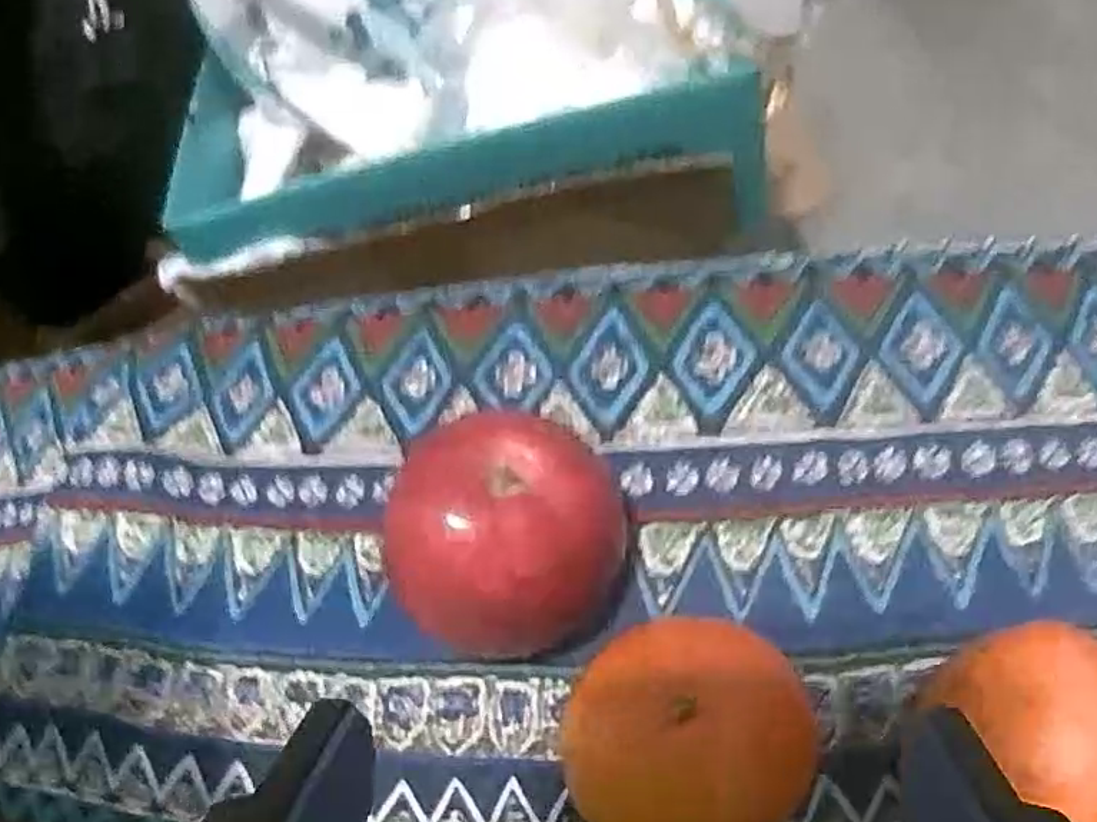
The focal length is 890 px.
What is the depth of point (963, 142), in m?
0.92
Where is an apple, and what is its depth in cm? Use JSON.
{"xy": [508, 529], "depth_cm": 22.7}
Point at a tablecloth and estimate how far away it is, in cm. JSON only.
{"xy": [815, 458], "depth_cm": 28.7}
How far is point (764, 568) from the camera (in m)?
0.28
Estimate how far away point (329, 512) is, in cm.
29.9
